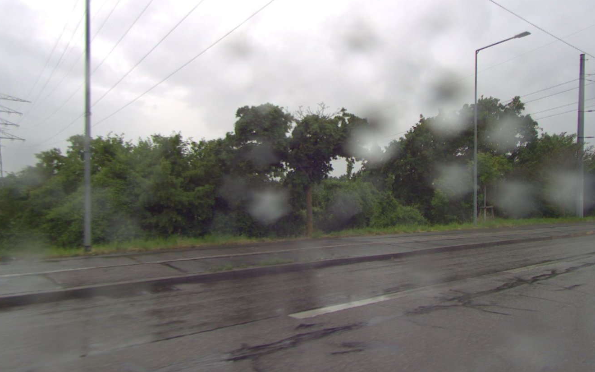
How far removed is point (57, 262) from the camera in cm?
884

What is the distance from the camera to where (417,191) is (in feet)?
102

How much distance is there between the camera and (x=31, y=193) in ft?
44.8

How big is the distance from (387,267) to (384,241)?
13.2 feet

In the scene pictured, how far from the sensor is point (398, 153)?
29.5 meters

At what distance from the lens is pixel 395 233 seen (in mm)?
16748

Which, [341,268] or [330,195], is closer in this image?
[341,268]

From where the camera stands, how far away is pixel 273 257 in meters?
9.66

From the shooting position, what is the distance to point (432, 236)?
1570 centimetres

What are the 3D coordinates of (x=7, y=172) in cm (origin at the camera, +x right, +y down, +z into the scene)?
(-1045, -47, 1619)

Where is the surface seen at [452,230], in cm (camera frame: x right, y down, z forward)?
(644, 178, 1853)

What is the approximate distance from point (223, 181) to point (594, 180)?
32790mm

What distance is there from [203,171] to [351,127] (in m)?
5.42

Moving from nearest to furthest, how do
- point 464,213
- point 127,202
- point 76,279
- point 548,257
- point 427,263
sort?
1. point 76,279
2. point 427,263
3. point 548,257
4. point 127,202
5. point 464,213

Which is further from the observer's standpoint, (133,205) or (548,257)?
(133,205)

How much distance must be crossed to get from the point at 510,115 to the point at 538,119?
1.96 m

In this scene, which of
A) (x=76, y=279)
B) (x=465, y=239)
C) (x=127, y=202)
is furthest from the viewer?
(x=465, y=239)

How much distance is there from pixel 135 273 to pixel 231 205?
7.24 meters

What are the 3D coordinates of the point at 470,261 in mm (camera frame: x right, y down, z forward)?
(4217, 1766, 10865)

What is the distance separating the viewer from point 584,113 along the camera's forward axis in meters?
31.7

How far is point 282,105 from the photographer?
14.8m

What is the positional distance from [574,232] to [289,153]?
14547mm

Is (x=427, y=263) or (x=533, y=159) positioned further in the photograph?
(x=533, y=159)
